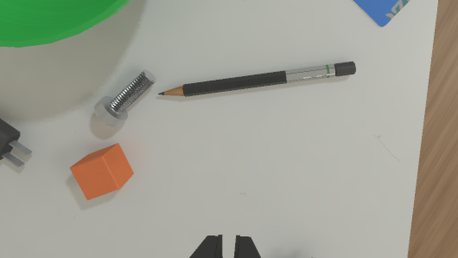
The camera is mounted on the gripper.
lateral move to align with the cube:
10.1 cm to the left.
lateral move to align with the pencil:
1.6 cm to the right.
lateral move to align with the bolt:
8.8 cm to the left.
lateral move to align with the spot at pixel 371,196:
10.1 cm to the right.
the bolt along-axis distance ahead of gripper:
11.6 cm.
vertical error from the tool axis to the pencil, wrist view:
4.3 cm up.
